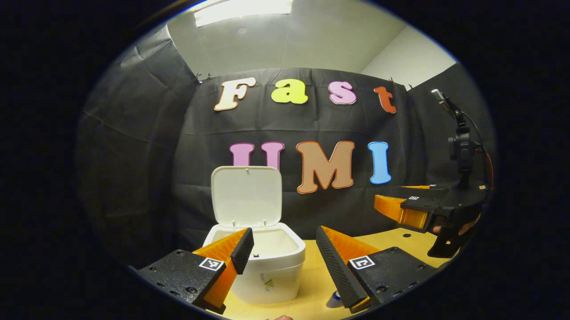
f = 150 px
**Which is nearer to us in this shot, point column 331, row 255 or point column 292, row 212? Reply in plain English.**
Point column 331, row 255 is in front.

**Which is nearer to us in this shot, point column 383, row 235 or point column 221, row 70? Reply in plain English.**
Point column 383, row 235 is in front.

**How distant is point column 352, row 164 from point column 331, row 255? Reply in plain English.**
Straight line: 722mm.

